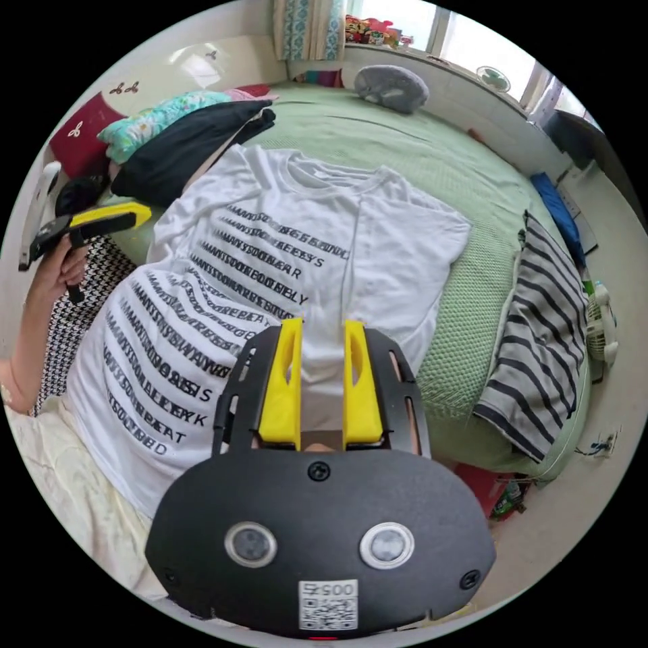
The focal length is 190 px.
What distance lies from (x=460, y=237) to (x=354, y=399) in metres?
0.28

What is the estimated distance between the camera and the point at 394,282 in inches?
7.89

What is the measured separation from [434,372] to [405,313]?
72mm

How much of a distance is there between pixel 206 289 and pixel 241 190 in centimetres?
18.4

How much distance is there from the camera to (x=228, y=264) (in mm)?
212

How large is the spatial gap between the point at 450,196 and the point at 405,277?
23.9cm

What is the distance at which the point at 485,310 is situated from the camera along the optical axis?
0.649 ft

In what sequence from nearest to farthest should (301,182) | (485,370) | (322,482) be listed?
(322,482) < (485,370) < (301,182)

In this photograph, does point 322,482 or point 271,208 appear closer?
point 322,482

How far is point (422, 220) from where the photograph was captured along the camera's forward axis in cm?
22.3

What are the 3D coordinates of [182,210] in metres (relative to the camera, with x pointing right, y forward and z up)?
(-0.249, 0.238, 0.204)

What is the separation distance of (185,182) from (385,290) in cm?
40.3

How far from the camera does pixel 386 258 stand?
0.688ft

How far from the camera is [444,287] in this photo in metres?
0.20

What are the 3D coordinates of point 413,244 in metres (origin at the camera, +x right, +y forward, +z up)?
(0.116, 0.215, 0.105)

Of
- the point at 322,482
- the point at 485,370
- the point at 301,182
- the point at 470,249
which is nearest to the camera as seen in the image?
the point at 322,482

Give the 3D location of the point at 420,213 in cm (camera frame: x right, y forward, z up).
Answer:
(14.1, 22.6, 16.4)

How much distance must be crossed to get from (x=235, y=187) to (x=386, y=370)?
1.171 feet

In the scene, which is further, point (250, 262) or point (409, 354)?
point (250, 262)

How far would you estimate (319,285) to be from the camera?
20.1 cm

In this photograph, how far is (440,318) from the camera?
0.19 meters

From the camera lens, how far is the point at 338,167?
0.26m
